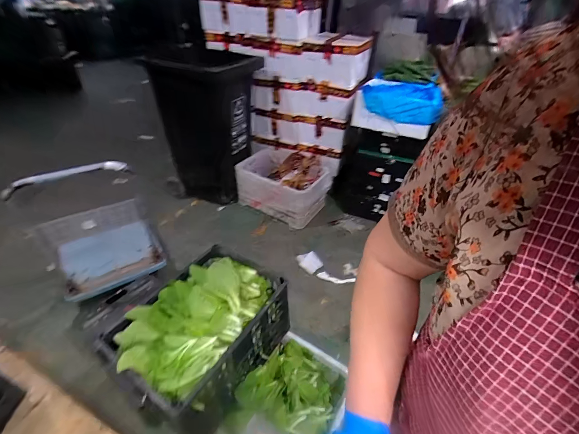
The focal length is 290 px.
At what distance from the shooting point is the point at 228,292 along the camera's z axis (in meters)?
0.875

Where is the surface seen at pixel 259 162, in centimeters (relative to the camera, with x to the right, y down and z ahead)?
(-20.0, -36.0, 191.8)

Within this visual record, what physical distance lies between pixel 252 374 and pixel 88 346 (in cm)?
78.9

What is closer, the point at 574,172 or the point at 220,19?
the point at 574,172

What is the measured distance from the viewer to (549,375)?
6.72 inches

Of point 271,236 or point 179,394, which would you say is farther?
point 271,236

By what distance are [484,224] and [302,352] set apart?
3.127ft

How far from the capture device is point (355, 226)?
1918 mm

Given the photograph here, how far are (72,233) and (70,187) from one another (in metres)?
0.851

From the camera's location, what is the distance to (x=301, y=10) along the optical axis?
1391 mm

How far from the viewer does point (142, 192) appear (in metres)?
1.833

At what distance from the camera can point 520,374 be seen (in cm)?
17.9

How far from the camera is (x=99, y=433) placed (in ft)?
3.045

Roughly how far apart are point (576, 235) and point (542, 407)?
0.105 m

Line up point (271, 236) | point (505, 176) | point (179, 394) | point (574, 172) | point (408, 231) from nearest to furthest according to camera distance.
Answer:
point (574, 172) < point (505, 176) < point (408, 231) < point (179, 394) < point (271, 236)

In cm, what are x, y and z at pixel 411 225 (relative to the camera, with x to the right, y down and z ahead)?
(12.6, 0.9, 29.9)

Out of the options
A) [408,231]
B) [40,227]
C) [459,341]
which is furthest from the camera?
[40,227]

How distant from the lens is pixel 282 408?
85.3 cm

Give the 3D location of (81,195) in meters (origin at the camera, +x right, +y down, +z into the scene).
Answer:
(-1.349, -0.142, 1.875)

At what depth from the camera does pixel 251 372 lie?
0.923 m

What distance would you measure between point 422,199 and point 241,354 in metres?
0.754

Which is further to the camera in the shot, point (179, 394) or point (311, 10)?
point (311, 10)

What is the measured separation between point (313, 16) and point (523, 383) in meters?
1.768
